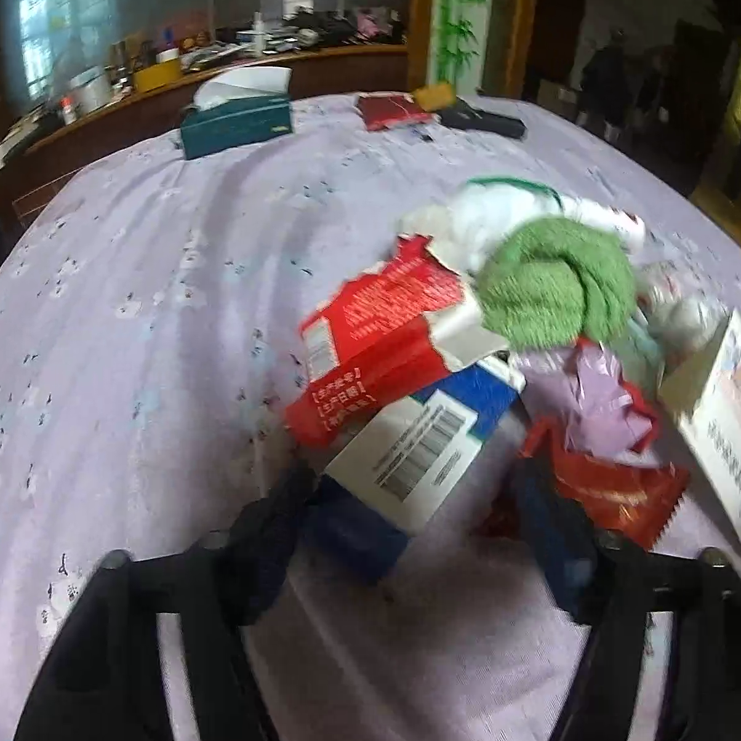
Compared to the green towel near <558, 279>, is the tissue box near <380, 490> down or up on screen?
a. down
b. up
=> a.
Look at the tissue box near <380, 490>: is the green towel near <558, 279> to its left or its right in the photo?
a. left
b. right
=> b.
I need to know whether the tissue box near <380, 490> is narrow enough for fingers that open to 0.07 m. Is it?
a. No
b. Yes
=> b.
